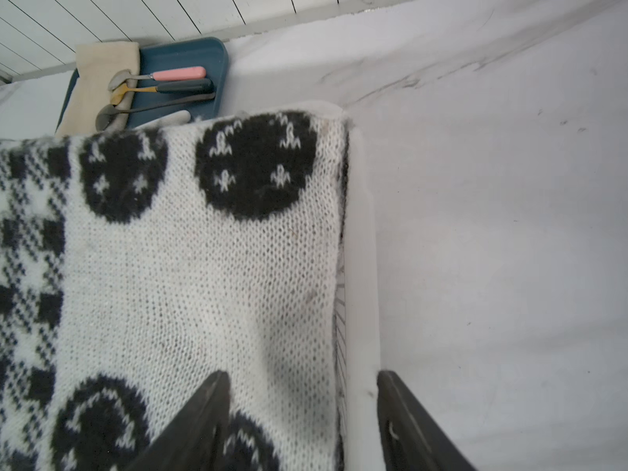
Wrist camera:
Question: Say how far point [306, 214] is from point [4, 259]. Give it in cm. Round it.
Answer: 21 cm

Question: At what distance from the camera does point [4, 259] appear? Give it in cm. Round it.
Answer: 17 cm

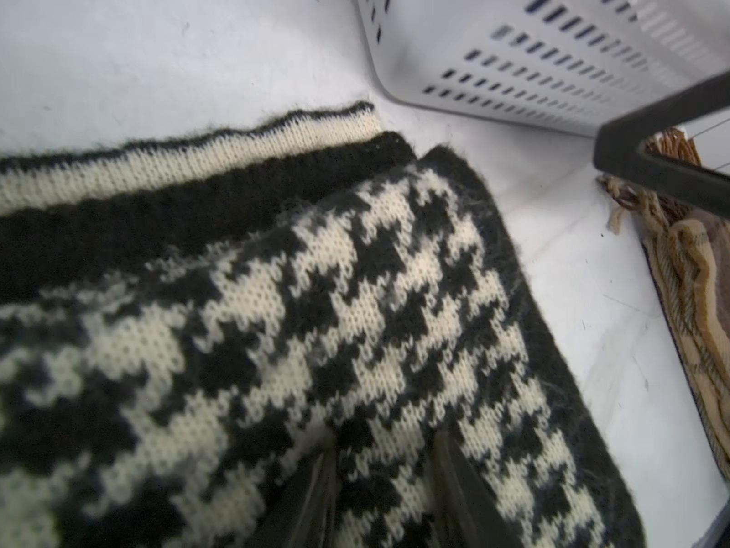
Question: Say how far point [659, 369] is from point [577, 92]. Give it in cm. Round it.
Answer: 21 cm

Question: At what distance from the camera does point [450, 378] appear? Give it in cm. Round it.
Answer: 10 cm

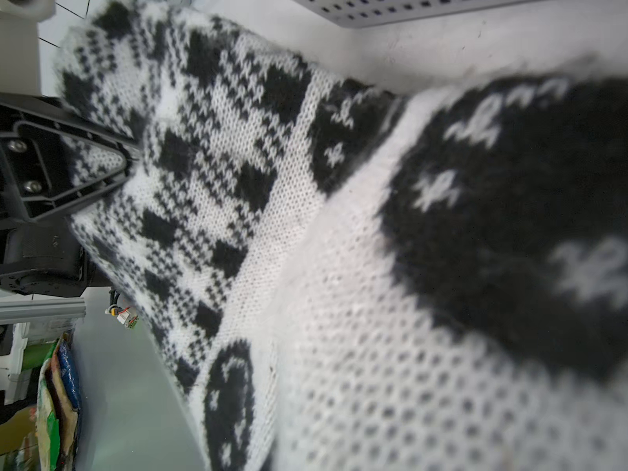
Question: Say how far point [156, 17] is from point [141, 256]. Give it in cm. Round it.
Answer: 12 cm

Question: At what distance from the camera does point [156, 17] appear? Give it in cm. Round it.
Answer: 15 cm

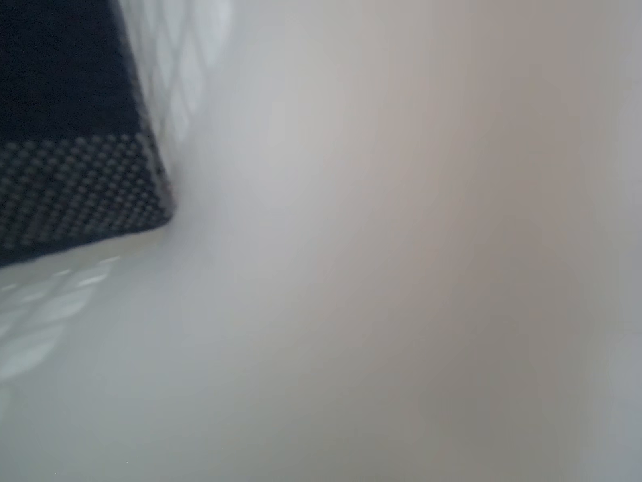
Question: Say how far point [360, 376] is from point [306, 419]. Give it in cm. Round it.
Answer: 3 cm

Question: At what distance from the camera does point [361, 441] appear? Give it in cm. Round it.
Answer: 7 cm

